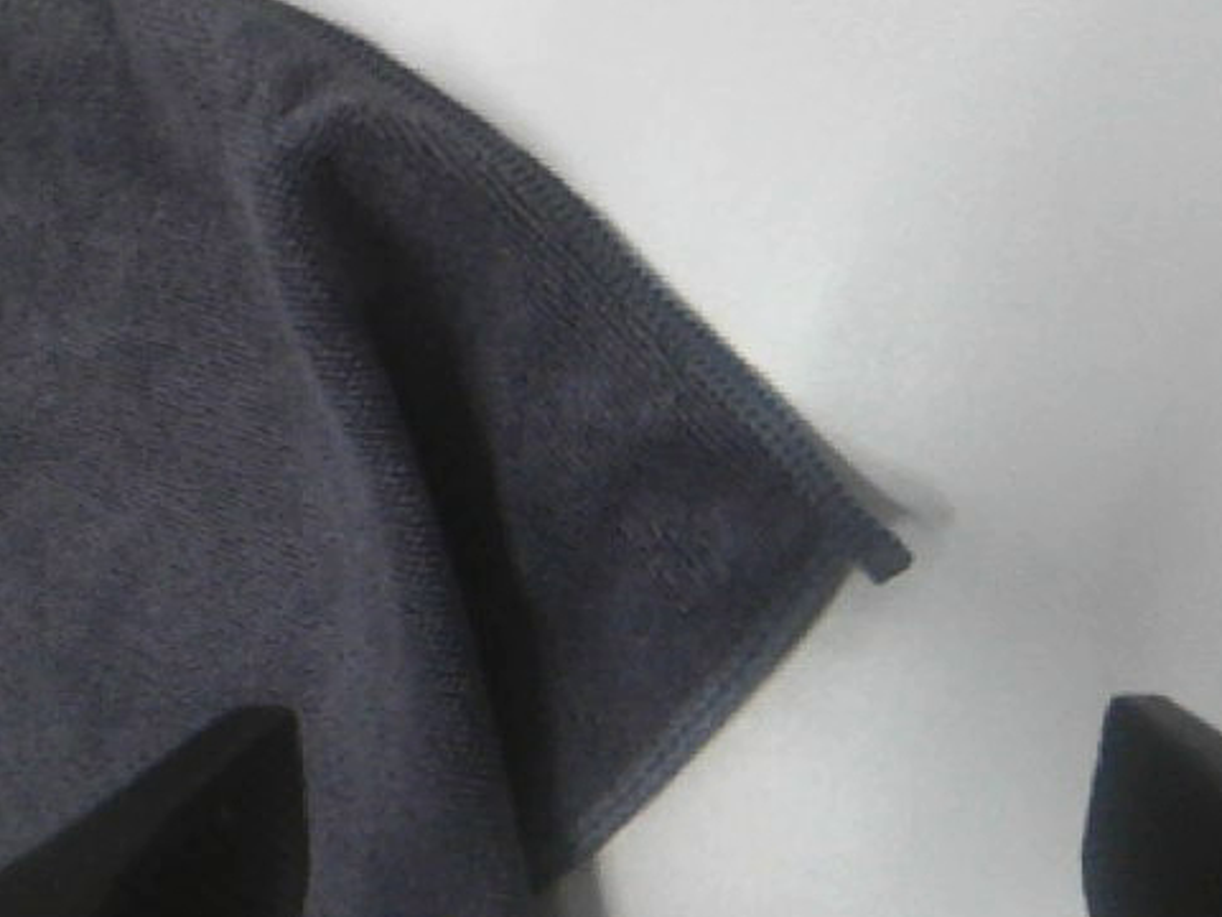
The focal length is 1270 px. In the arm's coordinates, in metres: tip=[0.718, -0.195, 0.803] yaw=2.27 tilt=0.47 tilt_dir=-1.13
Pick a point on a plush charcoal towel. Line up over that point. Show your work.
Plush charcoal towel: pixel (278, 403)
Where the gripper would land: (891, 580)
Error right in the picture ≈ -0.108 m
Error up in the picture ≈ 0.015 m
Picture right, in the arm's axes = (cos(yaw), sin(yaw)) = (cos(2.27), sin(2.27)) = (-0.644, 0.765)
Picture up, in the arm's axes = (-sin(yaw), cos(yaw)) = (-0.765, -0.644)
Move = error right · picture right + error up · picture up = -0.108 · (-0.644, 0.765) + 0.015 · (-0.765, -0.644) = (0.058, -0.092) m
New position = tip + move = (0.718, -0.195) + (0.058, -0.092) = (0.776, -0.287) m
Length of the move = √(0.058² + (-0.092)²) = 0.109 m
Lined up before the move (within 0.02 m)? 0.109 ≥ 0.02, so no
